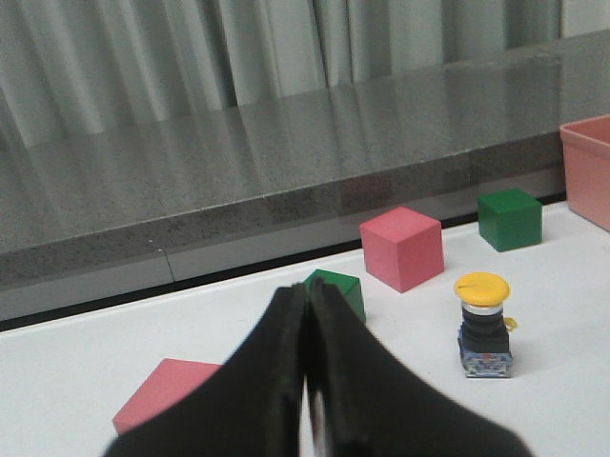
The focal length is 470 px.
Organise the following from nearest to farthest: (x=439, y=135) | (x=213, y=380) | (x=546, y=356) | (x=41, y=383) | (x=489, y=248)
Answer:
(x=213, y=380) → (x=546, y=356) → (x=41, y=383) → (x=489, y=248) → (x=439, y=135)

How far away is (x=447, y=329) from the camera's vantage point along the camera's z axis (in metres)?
0.421

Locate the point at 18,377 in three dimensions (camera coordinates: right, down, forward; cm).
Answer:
(-28.2, 16.7, 46.2)

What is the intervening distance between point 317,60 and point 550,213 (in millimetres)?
680

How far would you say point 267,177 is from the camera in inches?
23.18

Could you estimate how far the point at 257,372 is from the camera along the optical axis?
76 mm

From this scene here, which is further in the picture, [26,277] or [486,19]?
[486,19]

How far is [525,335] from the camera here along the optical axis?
39.7cm

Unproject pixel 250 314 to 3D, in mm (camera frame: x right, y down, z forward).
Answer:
(-58, 113, 492)

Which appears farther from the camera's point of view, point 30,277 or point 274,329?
point 30,277

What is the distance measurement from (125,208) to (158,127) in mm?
520

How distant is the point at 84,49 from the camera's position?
1.021 m

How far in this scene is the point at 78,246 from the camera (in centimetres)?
52.2

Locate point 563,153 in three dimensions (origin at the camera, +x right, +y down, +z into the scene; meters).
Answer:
(0.299, -0.062, 0.546)

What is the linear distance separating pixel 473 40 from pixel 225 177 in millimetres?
839

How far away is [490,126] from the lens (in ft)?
2.005

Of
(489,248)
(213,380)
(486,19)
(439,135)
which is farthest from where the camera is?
(486,19)

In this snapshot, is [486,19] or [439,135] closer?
[439,135]

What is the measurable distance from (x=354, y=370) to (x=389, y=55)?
117.0 centimetres

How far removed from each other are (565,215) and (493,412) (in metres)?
0.318

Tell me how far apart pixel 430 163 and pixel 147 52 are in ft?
2.436

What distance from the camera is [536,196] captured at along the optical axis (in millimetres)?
583

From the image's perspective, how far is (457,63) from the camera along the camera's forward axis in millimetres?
1102
